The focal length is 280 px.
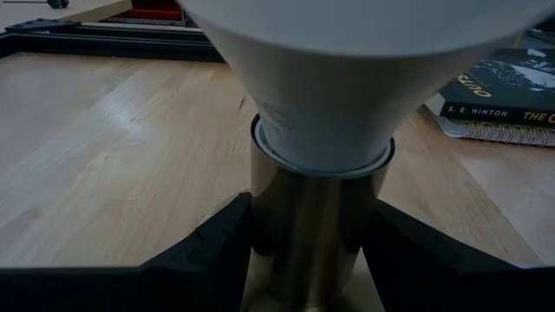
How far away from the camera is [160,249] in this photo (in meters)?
0.135

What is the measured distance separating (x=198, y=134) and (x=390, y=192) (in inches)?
5.79

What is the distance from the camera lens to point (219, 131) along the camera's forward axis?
8.91 inches

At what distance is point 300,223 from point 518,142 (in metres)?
0.245

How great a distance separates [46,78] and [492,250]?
419 millimetres

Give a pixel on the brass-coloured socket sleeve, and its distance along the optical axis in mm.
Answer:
[312,230], 79 mm

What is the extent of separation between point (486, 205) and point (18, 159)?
30.3 centimetres

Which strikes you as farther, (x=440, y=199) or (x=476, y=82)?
(x=476, y=82)

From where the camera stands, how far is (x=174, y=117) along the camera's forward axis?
0.242m

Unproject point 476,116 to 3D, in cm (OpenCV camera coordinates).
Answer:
(16.2, -3.4, 22.9)

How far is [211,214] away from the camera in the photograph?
0.153 meters

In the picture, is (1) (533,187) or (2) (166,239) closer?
(2) (166,239)

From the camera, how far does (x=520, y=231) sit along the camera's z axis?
15.4cm

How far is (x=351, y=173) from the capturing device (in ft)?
0.226

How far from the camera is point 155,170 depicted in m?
0.183

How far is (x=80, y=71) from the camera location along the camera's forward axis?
321mm

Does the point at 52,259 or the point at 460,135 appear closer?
the point at 52,259

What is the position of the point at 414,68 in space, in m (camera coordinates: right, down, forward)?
(0.020, -0.013, 0.042)
